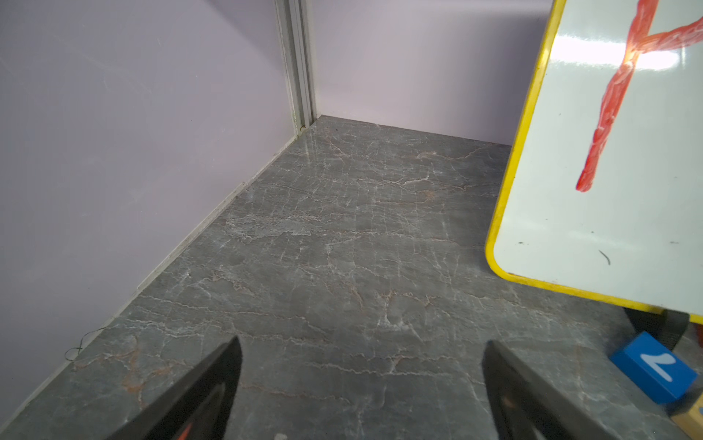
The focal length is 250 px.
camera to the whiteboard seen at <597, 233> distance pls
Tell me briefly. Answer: 7.0 inches.
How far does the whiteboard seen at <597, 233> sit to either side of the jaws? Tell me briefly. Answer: Close to 6.9 inches to the right.
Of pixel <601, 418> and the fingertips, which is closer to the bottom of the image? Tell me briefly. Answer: Pixel <601, 418> is nearer the bottom of the image than the fingertips.
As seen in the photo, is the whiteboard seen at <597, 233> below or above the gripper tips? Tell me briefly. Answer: In the photo, the whiteboard seen at <597, 233> is above the gripper tips.
